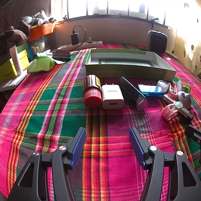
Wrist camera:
* **width of the white charger near (112, 96):** 31 millimetres
* **the white charger near (112, 96) to the red-capped bottle near (91, 91) dist:** 32 millimetres
* **the white charger near (112, 96) depth estimate:** 142 millimetres
